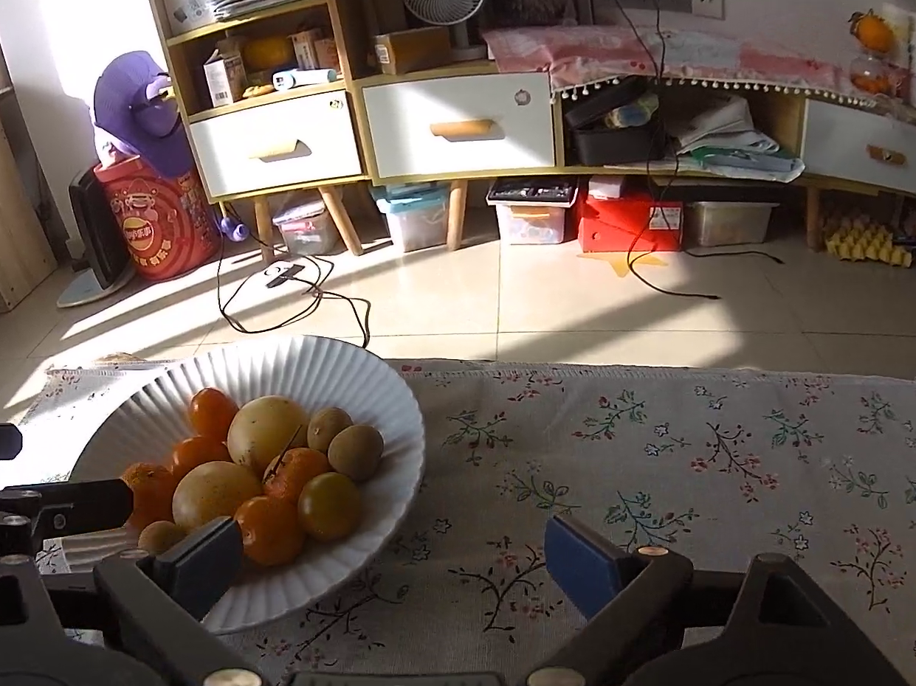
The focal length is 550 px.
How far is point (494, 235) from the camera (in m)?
1.157
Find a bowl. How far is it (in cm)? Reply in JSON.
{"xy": [317, 372], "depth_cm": 32.5}
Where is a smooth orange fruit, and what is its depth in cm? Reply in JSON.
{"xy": [269, 521], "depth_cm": 22.7}
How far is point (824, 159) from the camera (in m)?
0.766
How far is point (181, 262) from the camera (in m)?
1.288
